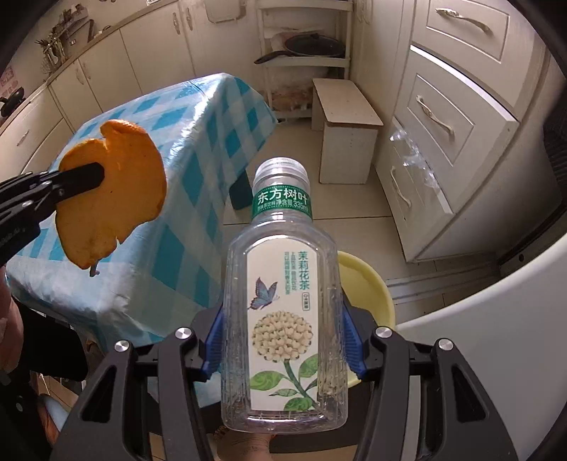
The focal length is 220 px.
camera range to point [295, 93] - 82 centimeters
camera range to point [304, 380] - 7 centimeters
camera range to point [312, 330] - 8 centimeters
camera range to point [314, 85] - 67 centimeters
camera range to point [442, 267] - 56 centimeters
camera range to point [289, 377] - 7 centimeters
